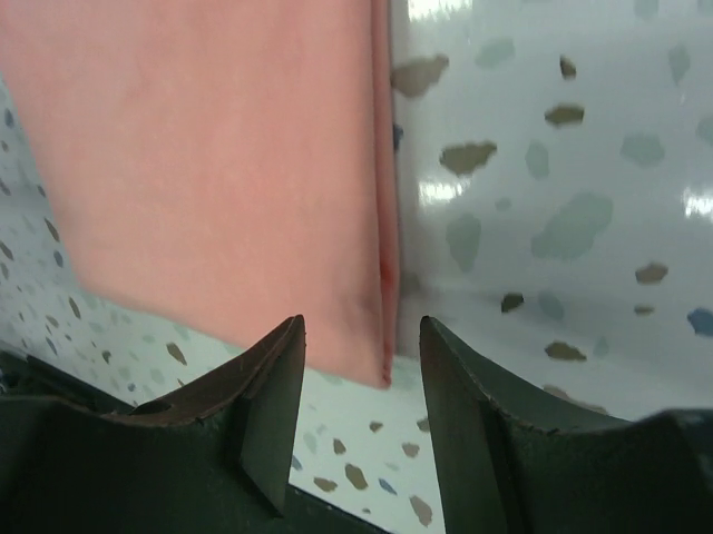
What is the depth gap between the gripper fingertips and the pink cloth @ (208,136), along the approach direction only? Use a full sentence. The forward distance from the fingertips along the gripper's pointing direction to the pink cloth @ (208,136) is 0.071 meters.
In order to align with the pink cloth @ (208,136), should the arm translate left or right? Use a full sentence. To reach the pink cloth @ (208,136), the hand has to go left.
